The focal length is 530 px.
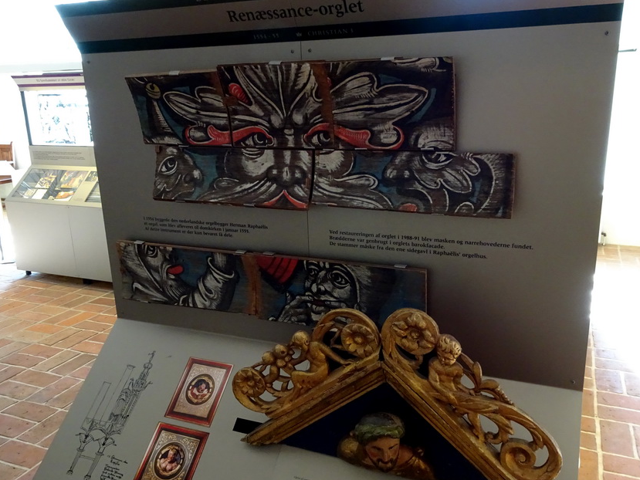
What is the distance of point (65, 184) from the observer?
5695 millimetres

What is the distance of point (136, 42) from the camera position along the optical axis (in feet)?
5.36

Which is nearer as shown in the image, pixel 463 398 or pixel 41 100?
pixel 463 398

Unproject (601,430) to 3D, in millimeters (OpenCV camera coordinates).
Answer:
(1571, 1068, 2866)

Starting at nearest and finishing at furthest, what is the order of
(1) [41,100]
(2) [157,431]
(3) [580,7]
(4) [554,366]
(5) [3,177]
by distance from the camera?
(3) [580,7] < (4) [554,366] < (2) [157,431] < (1) [41,100] < (5) [3,177]

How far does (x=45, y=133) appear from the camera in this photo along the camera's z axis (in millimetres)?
6055

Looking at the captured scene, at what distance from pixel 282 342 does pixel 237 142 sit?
2.07 ft

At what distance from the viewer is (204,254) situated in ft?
5.43

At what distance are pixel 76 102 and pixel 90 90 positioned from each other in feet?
15.5

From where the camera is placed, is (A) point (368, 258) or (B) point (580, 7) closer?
(B) point (580, 7)

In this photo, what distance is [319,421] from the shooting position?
4.48 ft

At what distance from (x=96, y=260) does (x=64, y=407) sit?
2.50 metres

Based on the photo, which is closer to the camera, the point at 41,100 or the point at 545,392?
the point at 545,392

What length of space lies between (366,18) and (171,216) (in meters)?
0.88

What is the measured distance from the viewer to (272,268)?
157cm

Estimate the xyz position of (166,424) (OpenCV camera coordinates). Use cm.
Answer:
(-46, 56, 160)

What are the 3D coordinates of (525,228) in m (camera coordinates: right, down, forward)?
(0.50, -0.03, 1.28)

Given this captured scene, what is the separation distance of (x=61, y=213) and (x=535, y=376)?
17.3 feet

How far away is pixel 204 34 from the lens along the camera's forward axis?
153 centimetres

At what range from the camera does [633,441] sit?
2.77m

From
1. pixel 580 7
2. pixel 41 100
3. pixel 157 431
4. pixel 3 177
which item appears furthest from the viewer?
pixel 3 177

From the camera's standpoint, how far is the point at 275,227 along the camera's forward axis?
159cm

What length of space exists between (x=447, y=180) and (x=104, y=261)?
4874 millimetres
